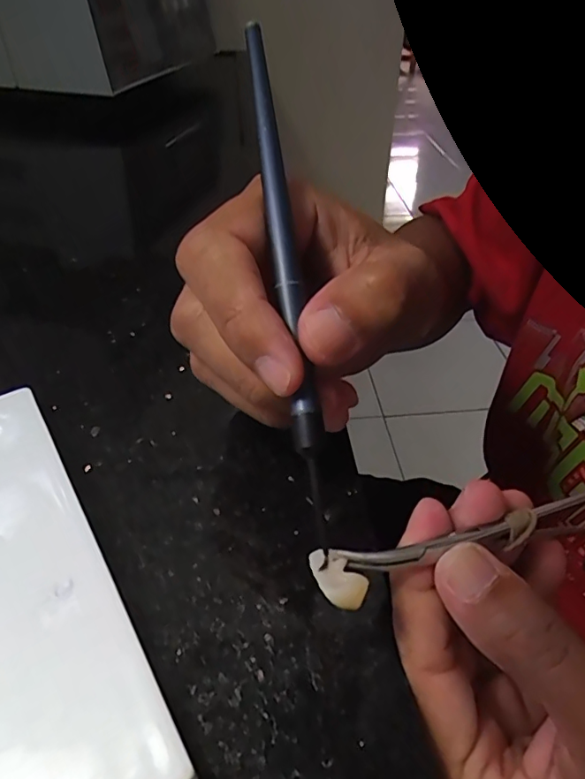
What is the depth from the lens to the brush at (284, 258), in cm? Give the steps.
Opposite edges: (254, 23), (325, 554)
Physical size across the view ≈ 15.1 cm
Size in pixels = √((325 - 254)² + (554 - 23)²) = 536 px
Focal length ≈ 520 px
Depth = focal length × physical size / size in pixels = 520 × 15.1 / 536 = 14.6 cm
